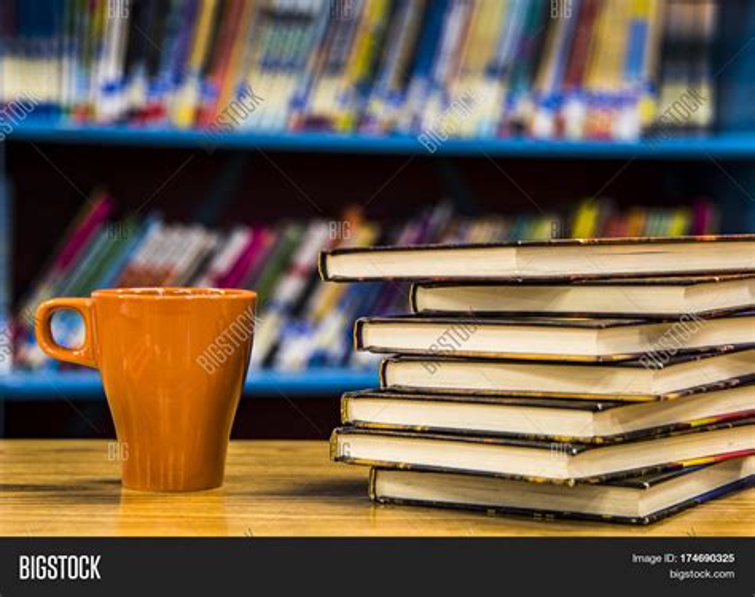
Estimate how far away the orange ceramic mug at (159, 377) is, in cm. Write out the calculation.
Edge pixels: (35, 331), (254, 331)
True size ≈ 11.3 cm
Size in pixels = 254 - 35 = 219 px
Focal length ≈ 3070 px
Depth = focal length · true size / size in pixels = 3070 · 11.3 / 219 = 158.4 cm
